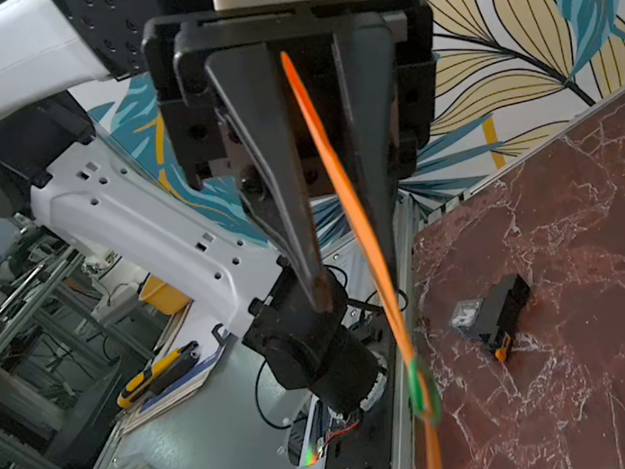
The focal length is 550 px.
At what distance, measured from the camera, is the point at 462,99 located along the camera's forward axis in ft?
2.282

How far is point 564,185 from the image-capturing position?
1.768 ft

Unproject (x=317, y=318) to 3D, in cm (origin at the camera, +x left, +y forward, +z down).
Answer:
(-0.9, 48.1, 6.5)

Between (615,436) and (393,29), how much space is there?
0.291 metres

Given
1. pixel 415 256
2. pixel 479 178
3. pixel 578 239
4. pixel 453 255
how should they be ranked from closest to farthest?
pixel 578 239
pixel 453 255
pixel 415 256
pixel 479 178

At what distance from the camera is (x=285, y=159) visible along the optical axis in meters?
0.161

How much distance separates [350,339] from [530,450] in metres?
0.189

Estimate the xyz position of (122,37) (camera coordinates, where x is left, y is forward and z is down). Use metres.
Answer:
(0.094, 0.305, -0.095)

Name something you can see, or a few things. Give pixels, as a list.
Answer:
- green paperclip (424, 392)

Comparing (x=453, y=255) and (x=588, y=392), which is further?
(x=453, y=255)

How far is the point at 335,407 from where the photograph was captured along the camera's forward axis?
20.71 inches

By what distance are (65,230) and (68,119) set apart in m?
0.084

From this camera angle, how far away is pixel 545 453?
36.9 centimetres

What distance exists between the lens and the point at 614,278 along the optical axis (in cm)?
41.4

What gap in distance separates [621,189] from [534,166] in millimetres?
140

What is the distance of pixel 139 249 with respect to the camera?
0.486 m

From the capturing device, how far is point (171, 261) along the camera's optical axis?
0.485 m

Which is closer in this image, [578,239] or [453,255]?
[578,239]
